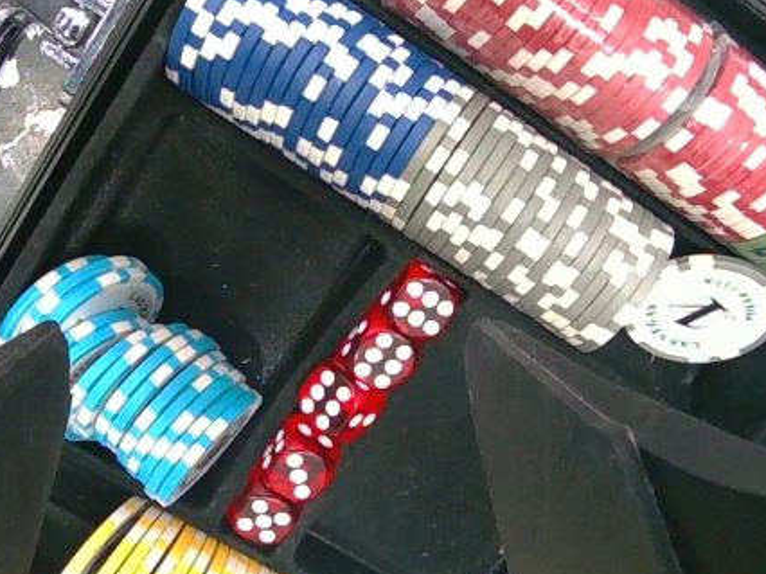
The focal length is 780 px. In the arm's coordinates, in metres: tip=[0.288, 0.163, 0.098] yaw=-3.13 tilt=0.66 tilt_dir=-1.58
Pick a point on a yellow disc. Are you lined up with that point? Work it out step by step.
Yellow disc: at (85, 560)
Where the gripper would land, going straight down: (264, 244)
Offset right in the picture ≈ -0.049 m
Offset up in the picture ≈ -0.080 m
Picture right, in the arm's axes = (cos(yaw), sin(yaw)) = (cos(-3.13), sin(-3.13)) = (-1.000, -0.012)
Picture up, in the arm's axes = (-sin(yaw), cos(yaw)) = (0.012, -1.000)
Move = offset right × picture right + offset up × picture up = -0.049 × (-1.000, -0.012) + (-0.080) × (0.012, -1.000) = (0.048, 0.081) m
Target = tip + move = (0.288, 0.163) + (0.048, 0.081) = (0.336, 0.244) m
Distance to move = √(0.048² + 0.081²) = 0.094 m
Lined up (within 0.02 m)? 0.094 ≥ 0.02, so no
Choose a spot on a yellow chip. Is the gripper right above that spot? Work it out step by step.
Yellow chip: at (137, 542)
Where the gripper would land, going straight down: (264, 244)
Offset right in the picture ≈ -0.036 m
Offset up in the picture ≈ -0.078 m
Picture right, in the arm's axes = (cos(yaw), sin(yaw)) = (cos(-3.13), sin(-3.13)) = (-1.000, -0.012)
Picture up, in the arm's axes = (-sin(yaw), cos(yaw)) = (0.012, -1.000)
Move = offset right × picture right + offset up × picture up = -0.036 × (-1.000, -0.012) + (-0.078) × (0.012, -1.000) = (0.035, 0.078) m
Target = tip + move = (0.288, 0.163) + (0.035, 0.078) = (0.323, 0.241) m
Distance to move = √(0.035² + 0.078²) = 0.085 m
Lined up (within 0.02 m)? 0.085 ≥ 0.02, so no
